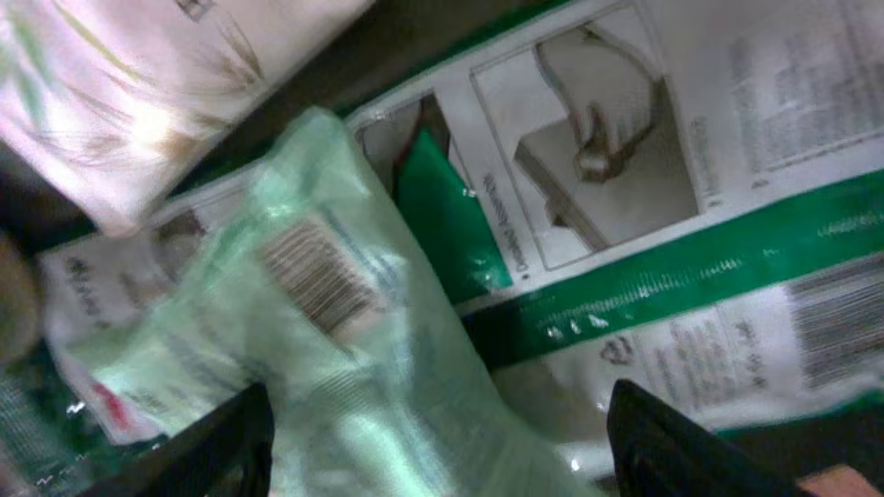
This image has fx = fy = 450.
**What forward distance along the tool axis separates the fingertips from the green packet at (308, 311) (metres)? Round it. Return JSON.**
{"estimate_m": 0.01}

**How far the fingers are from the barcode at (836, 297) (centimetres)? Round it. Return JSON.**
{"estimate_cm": 10}

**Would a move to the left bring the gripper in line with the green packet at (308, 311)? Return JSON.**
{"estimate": true}

